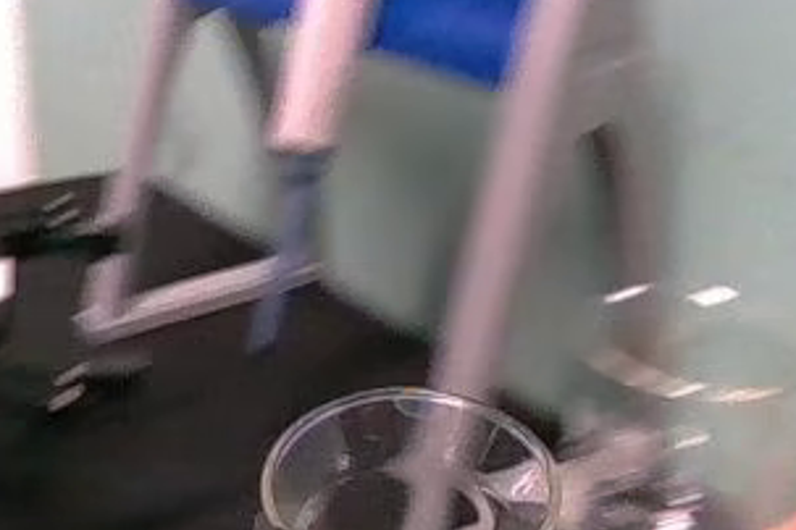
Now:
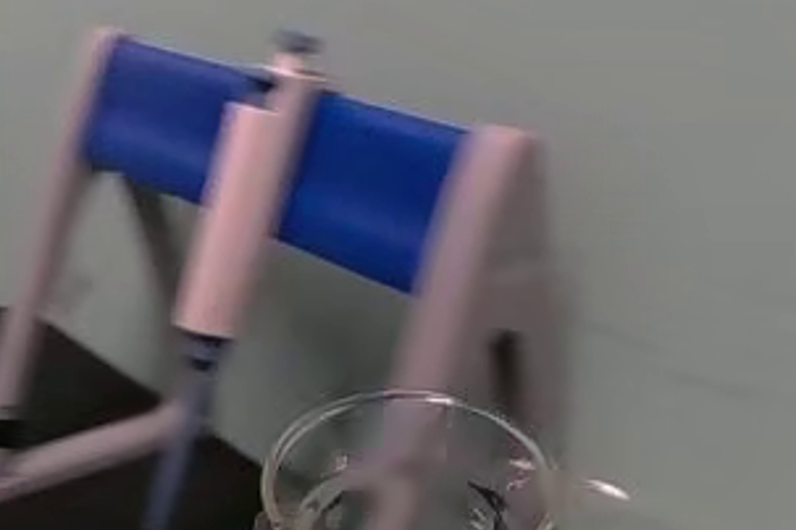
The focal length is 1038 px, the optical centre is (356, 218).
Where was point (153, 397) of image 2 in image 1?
[257, 250]
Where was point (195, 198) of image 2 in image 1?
[287, 14]
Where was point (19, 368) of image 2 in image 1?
[132, 203]
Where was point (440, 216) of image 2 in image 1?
[530, 6]
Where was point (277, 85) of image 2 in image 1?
out of view
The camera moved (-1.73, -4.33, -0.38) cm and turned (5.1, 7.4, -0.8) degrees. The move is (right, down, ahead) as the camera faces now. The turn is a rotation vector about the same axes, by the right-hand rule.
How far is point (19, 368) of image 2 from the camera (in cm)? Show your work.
Same point in image 1: (132, 203)
Lens distortion: small
With the camera's turn undone = (132, 203) rotated by (-5.1, -7.4, 0.8) degrees = (-14, 293)
Parallax in y = 293 - 368 = -75 px
Pixels from centre = 293 - 218 = 75 px
Depth = (focal length · move down - pixels from centre · move ahead) / parallax = (1038 · (-4.33) - 75 · (-0.38)) / (-75) = (-4494.54 - (-28.5)) / (-75) = -4466.04 / (-75) = 59.5 cm
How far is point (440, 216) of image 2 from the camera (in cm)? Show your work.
Same point in image 1: (530, 6)
Lens distortion: small
With the camera's turn undone = (530, 6) rotated by (-5.1, -7.4, 0.8) degrees = (395, 104)
Parallax in y = 104 - 216 = -112 px
Pixels from centre = 104 - 218 = -114 px
Depth = (focal length · move down - pixels from centre · move ahead) / parallax = (1038 · (-4.33) - (-114) · (-0.38)) / (-112) = (-4494.54 - 43.32) / (-112) = -4537.86 / (-112) = 40.5 cm
